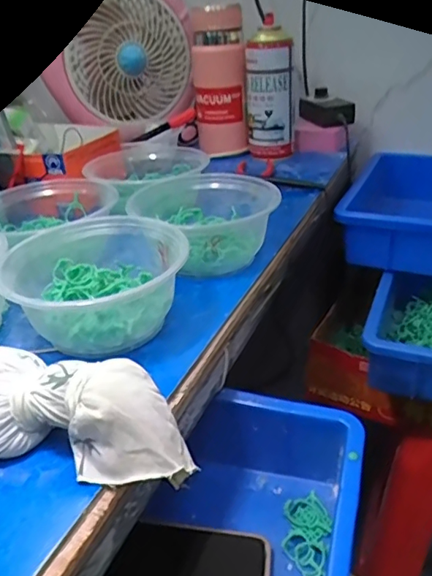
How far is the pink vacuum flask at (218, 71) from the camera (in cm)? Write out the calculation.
Edge pixels: (216, 5), (221, 156)
True size ≈ 21.3 cm
Apparent size = √((221 − 216)² + (156 − 5)²) = 151 px
Focal length ≈ 530 px
Depth = focal length × true size / apparent size = 530 × 21.3 / 151 = 74.8 cm
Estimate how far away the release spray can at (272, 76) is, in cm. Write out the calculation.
Edge pixels: (268, 12), (270, 158)
True size ≈ 20.1 cm
Apparent size = √((270 − 268)² + (158 − 12)²) = 146 px
Depth = focal length × true size / apparent size = 530 × 20.1 / 146 = 73.0 cm
